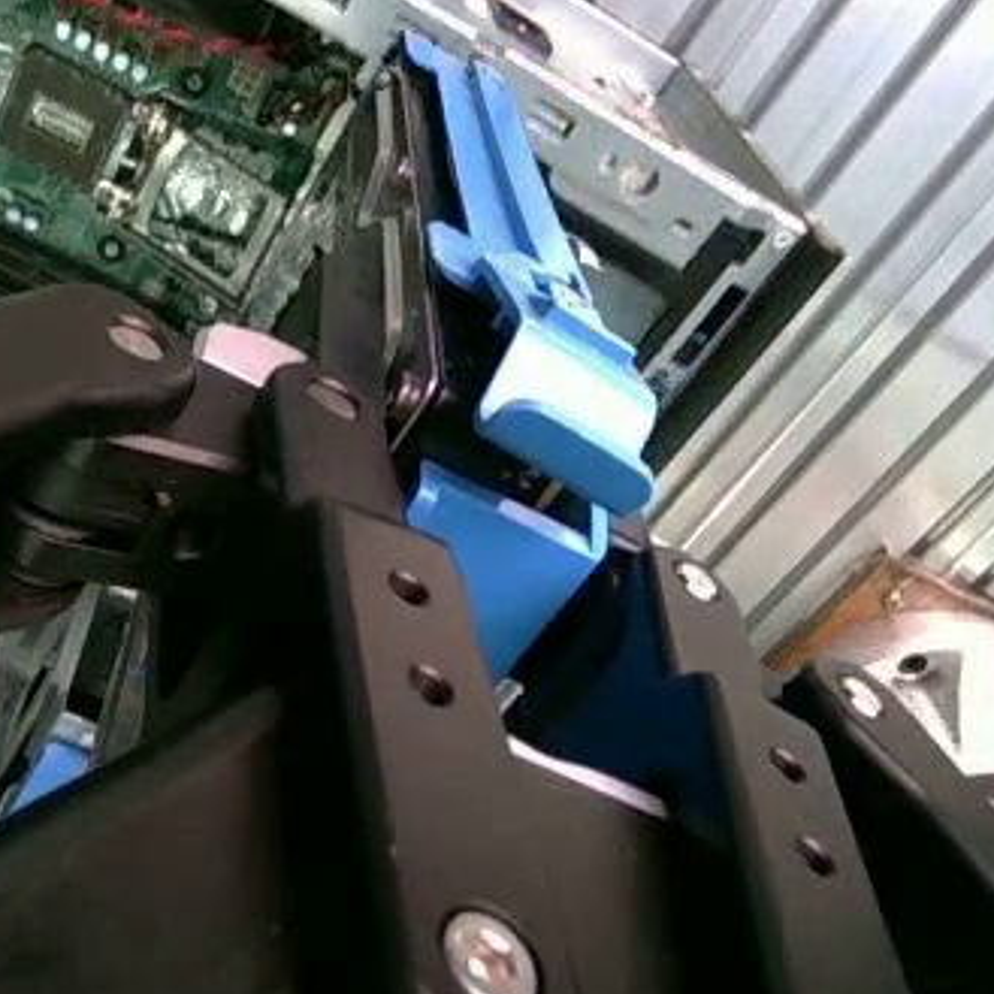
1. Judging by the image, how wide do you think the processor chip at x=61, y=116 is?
4.0 cm
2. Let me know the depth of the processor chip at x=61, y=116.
43.5 cm
